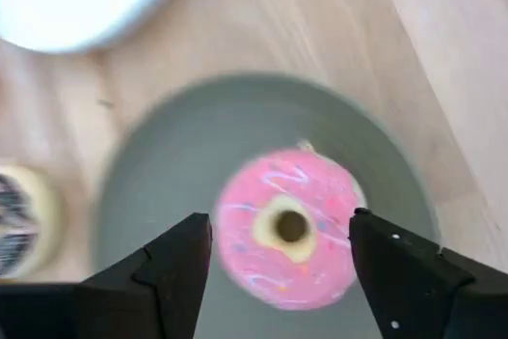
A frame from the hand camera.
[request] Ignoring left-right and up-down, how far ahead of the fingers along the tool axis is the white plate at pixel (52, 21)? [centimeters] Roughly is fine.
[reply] 15 cm forward.
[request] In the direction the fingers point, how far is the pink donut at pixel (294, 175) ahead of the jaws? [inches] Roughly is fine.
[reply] Approx. 2 in.
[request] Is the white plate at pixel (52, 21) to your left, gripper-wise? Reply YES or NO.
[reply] YES.
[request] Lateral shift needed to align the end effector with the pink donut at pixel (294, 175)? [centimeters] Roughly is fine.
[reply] Approximately 1 cm right.
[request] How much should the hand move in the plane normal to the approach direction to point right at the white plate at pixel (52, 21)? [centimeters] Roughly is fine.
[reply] Move the gripper 15 cm left and 7 cm up.
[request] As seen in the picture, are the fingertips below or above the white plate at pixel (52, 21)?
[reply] In the picture, the fingertips are below the white plate at pixel (52, 21).
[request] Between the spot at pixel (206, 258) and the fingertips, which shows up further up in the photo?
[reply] The fingertips are further up in the photo.
